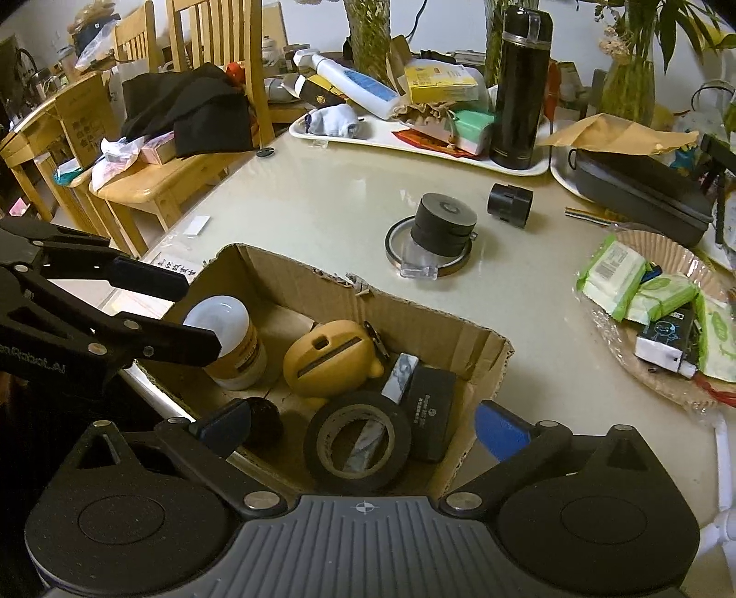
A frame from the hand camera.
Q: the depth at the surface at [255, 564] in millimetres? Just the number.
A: 39
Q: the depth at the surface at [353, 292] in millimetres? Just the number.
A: 244
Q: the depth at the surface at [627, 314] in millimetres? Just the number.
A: 251
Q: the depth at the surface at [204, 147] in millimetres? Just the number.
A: 627
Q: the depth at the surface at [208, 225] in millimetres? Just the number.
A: 421
